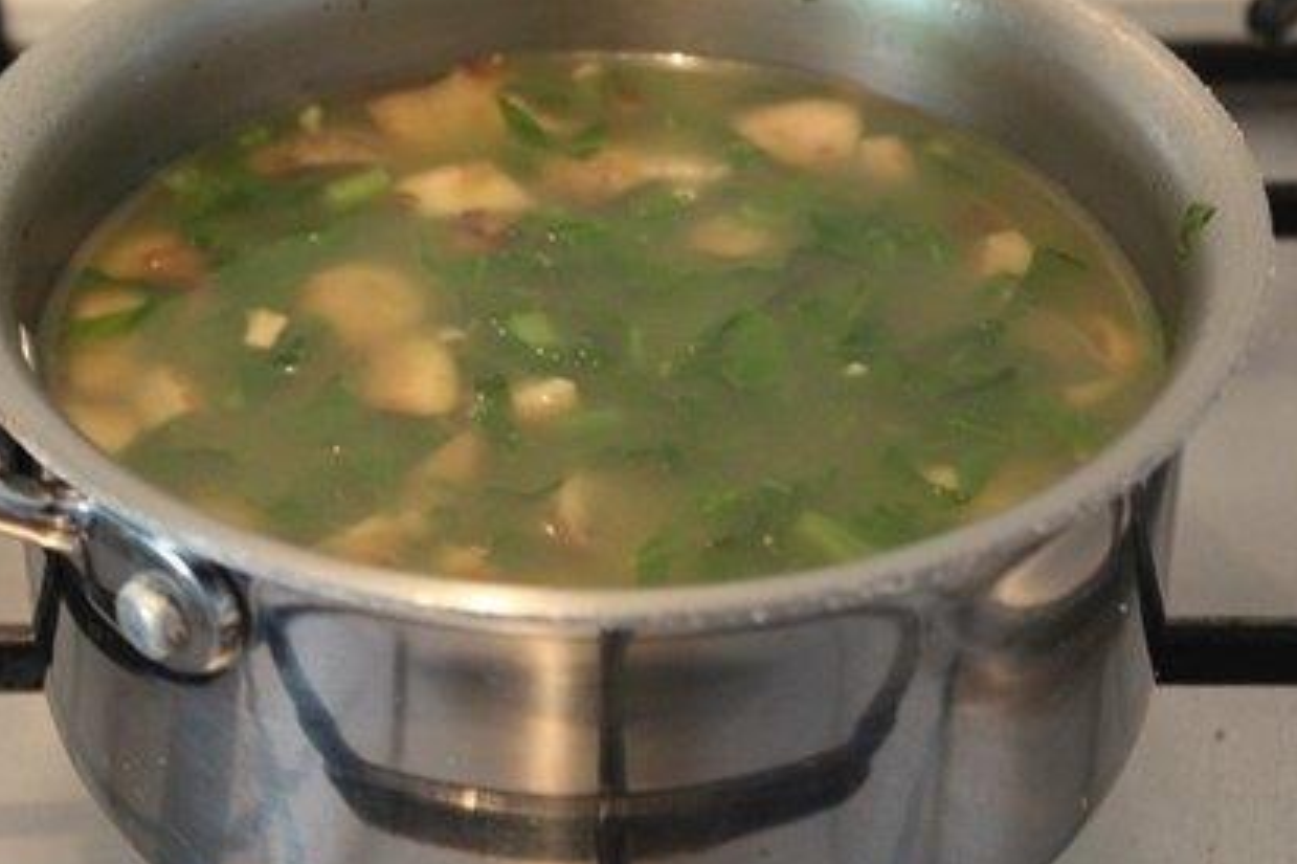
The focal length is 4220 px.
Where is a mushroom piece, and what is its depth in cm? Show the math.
Position in the image: (626, 174)
Edges: (541, 180), (727, 168)
Size in the image = √((727 - 541)² + (180 - 168)²) = 186 px
Real size ≈ 2.7 cm
Depth = focal length × real size / size in the image = 4220 × 2.7 / 186 = 61.3 cm
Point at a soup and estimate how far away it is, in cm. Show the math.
Position in the image: (598, 328)
Edges: (42, 337), (1154, 328)
Size in the image = √((1154 - 42)² + (337 - 328)²) = 1112 px
Real size ≈ 15.4 cm
Depth = focal length × real size / size in the image = 4220 × 15.4 / 1112 = 58.4 cm
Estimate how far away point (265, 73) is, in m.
0.618
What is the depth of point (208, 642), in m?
0.499
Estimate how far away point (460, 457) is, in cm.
55.8
